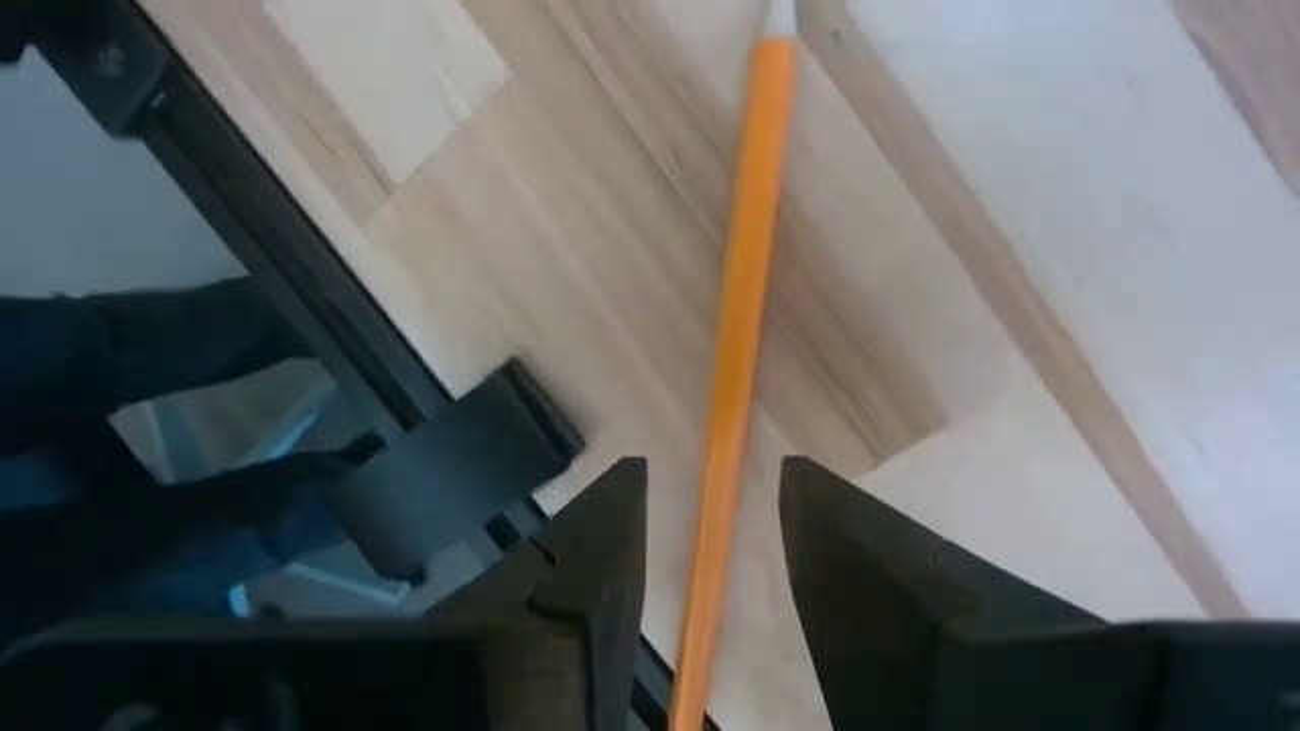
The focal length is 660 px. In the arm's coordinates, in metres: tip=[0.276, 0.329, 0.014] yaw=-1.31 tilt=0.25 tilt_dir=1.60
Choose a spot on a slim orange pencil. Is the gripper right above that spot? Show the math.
Slim orange pencil: at (734, 348)
Going straight down, the gripper lands at: (732, 436)
Error right in the picture ≈ 0.000 m
Error up in the picture ≈ 0.018 m
Picture right, in the arm's axes = (cos(yaw), sin(yaw)) = (cos(-1.31), sin(-1.31)) = (0.258, -0.966)
Picture up, in the arm's axes = (-sin(yaw), cos(yaw)) = (0.966, 0.258)
Move = error right × picture right + error up × picture up = 0.000 × (0.258, -0.966) + 0.018 × (0.966, 0.258) = (0.017, 0.005) m
Goal = tip + move = (0.276, 0.329) + (0.017, 0.005) = (0.293, 0.334) m
Length of the move = √(0.017² + 0.005²) = 0.018 m
Lined up (within 0.02 m)? 0.018 < 0.02, so yes
